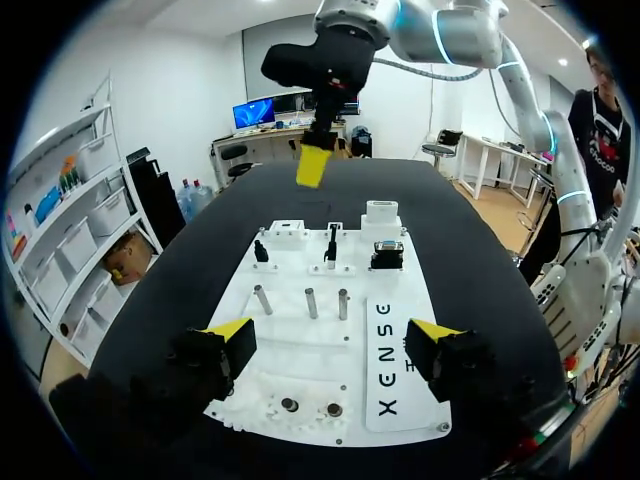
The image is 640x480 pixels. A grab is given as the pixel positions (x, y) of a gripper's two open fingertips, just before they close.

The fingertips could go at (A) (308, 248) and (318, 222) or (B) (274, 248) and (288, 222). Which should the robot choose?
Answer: B

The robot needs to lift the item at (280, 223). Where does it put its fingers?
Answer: [[262, 239], [310, 227]]

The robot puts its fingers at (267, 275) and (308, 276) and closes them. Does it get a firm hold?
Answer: No

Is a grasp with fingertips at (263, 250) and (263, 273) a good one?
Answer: Yes

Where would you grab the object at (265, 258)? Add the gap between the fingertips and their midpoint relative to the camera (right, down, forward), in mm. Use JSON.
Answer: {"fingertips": [[253, 266], [272, 254]], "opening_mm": 32, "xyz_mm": [-90, 22, 274]}

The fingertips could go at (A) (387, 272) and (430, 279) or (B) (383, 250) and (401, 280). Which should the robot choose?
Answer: B

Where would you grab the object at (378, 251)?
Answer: [[364, 264], [406, 263]]

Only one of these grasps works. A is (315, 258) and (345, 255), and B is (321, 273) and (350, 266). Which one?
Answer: A

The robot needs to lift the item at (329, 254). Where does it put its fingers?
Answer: [[317, 262], [345, 257]]

